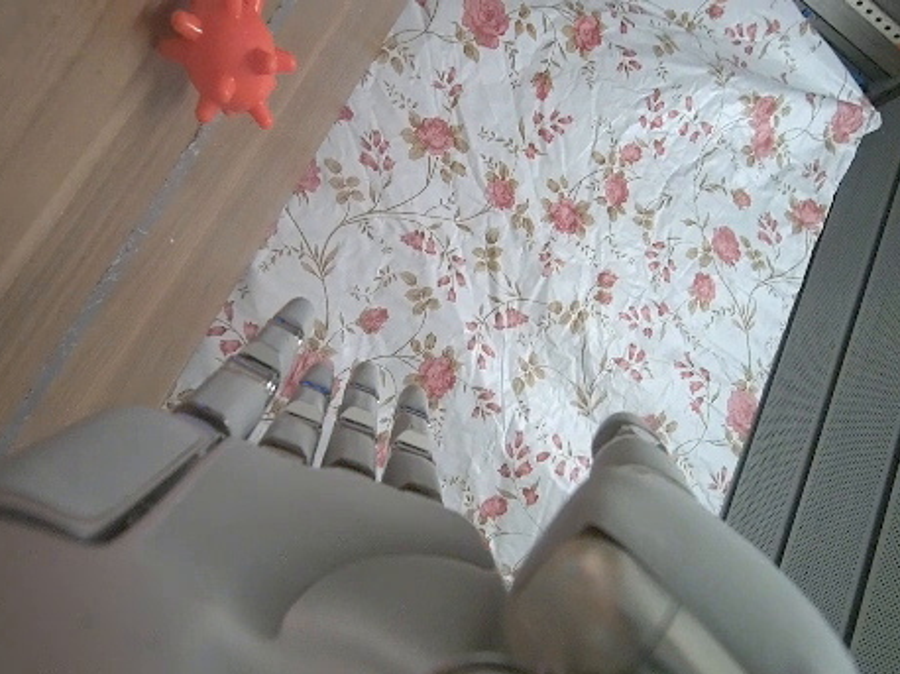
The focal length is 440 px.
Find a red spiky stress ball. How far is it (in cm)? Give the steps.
Position in the image: (219, 46)
Edge pixels: (181, 63), (293, 63)
Span in pixels = 293 - 181 = 112 px
Real span ≈ 5.9 cm
Depth = focal length × real span / span in pixels = 440 × 5.9 / 112 = 23.2 cm
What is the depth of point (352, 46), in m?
0.524
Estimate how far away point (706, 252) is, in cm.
75.2
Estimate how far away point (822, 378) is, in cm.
138.8
